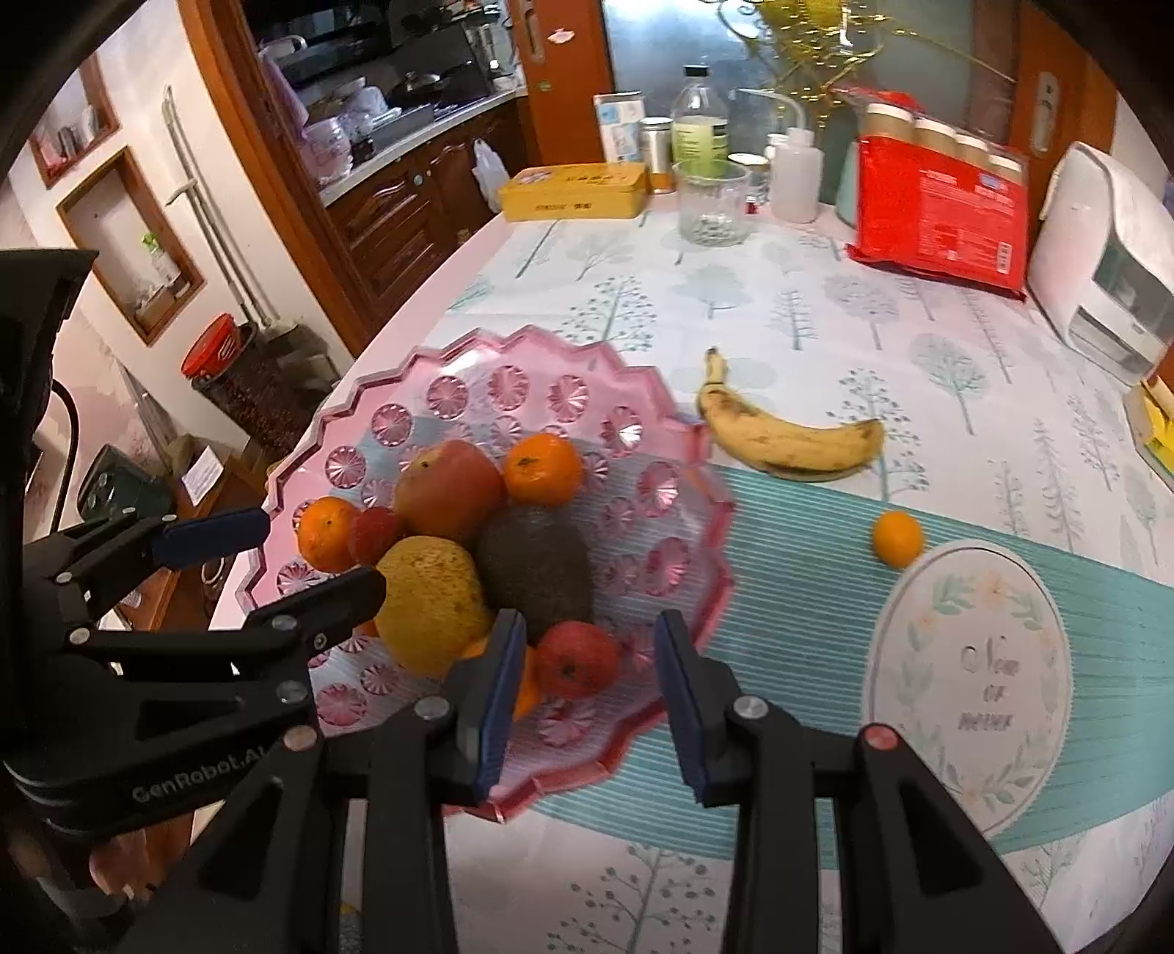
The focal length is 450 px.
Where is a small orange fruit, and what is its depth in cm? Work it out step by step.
Location: (544, 468)
Edges: (503, 464), (582, 474)
Apparent span = √((582 - 503)² + (474 - 464)²) = 80 px
Physical span ≈ 4.4 cm
Depth = focal length · physical span / apparent span = 450 · 4.4 / 80 = 24.8 cm
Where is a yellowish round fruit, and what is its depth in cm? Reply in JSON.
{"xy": [899, 541], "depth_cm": 21.5}
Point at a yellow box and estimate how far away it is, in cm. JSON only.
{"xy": [596, 190], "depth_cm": 45.1}
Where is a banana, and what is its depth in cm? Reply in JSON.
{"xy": [772, 445], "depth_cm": 25.5}
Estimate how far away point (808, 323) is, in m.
0.346
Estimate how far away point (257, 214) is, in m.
0.750
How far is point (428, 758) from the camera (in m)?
0.066
